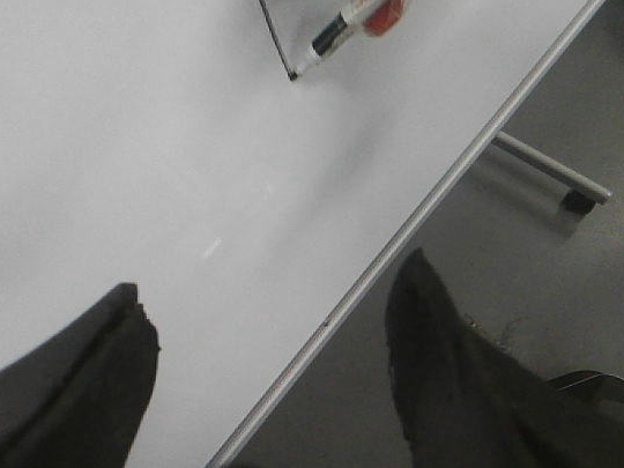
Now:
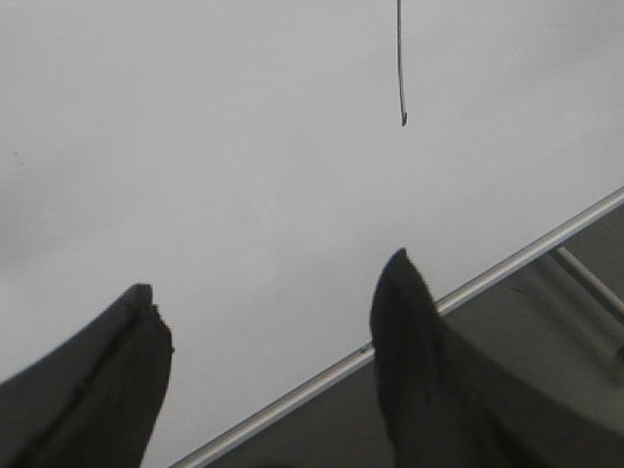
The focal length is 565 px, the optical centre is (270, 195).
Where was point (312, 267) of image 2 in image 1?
[253, 263]
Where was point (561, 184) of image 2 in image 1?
[470, 92]
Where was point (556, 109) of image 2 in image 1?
[446, 20]
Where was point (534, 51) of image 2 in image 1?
out of view
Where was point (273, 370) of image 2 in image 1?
[246, 374]
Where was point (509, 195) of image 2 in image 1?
[424, 121]
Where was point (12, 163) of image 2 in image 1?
out of view
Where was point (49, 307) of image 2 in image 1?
out of view
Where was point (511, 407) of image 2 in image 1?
on the gripper
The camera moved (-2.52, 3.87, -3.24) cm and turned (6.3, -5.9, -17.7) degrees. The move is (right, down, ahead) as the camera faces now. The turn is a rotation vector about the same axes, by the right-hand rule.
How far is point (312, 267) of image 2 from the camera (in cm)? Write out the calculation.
In image 1: (253, 263)
Lens distortion: small
Corrected for the turn = (253, 263) rotated by (-6.3, 5.9, 17.7) degrees = (281, 327)
Disparity in y = 327 - 267 = 60 px
Pixels from centre = 327 - 195 = 132 px
Depth = (focal length · move down - pixels from centre · move ahead) / disparity = (565 · 3.87 - 132 · (-3.24)) / 60 = (2186.55 - (-427.68)) / 60 = 2614.23 / 60 = 43.6 cm
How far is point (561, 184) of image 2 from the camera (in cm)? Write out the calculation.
In image 1: (470, 92)
Lens distortion: small
Corrected for the turn = (470, 92) rotated by (-6.3, 5.9, 17.7) degrees = (549, 228)
Disparity in y = 228 - 184 = 44 px
Pixels from centre = 228 - 195 = 33 px
Depth = (focal length · move down - pixels from centre · move ahead) / disparity = (565 · 3.87 - 33 · (-3.24)) / 44 = (2186.55 - (-106.92)) / 44 = 2293.47 / 44 = 52.1 cm
